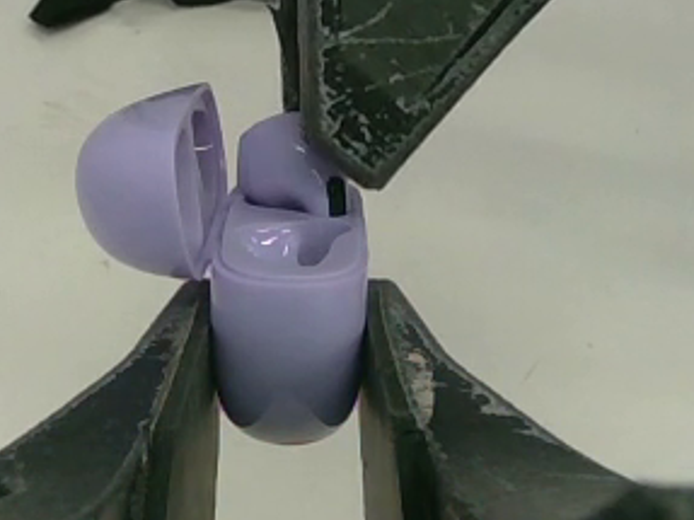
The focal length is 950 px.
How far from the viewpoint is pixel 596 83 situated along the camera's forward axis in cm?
60.3

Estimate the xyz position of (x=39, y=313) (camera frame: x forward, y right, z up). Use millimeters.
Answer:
(492, -161, -27)

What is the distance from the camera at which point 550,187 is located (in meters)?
0.542

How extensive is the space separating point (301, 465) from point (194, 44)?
13.41 inches

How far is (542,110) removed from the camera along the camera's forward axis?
0.588 metres

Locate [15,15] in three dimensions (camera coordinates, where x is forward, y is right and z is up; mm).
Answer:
(684, -249, 183)

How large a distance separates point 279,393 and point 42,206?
46.3cm

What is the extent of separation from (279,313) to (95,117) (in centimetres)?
52.0

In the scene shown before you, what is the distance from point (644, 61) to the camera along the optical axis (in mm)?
618

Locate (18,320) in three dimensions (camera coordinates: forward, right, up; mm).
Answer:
(488, -171, -31)

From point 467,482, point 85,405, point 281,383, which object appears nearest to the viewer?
point 467,482

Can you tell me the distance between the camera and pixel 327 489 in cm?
42.0

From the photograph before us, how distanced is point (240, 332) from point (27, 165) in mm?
497

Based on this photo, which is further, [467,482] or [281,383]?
[281,383]

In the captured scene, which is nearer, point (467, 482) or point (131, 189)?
point (467, 482)

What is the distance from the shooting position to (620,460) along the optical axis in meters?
0.425

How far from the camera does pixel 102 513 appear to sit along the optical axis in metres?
0.066

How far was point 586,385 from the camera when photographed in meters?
0.452

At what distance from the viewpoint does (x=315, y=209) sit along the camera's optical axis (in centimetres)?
12.6

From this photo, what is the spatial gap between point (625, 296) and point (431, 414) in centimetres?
41.5

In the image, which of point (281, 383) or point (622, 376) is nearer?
point (281, 383)

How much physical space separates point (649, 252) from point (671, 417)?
0.101 metres

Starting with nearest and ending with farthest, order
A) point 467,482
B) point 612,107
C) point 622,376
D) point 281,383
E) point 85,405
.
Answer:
point 467,482 < point 85,405 < point 281,383 < point 622,376 < point 612,107
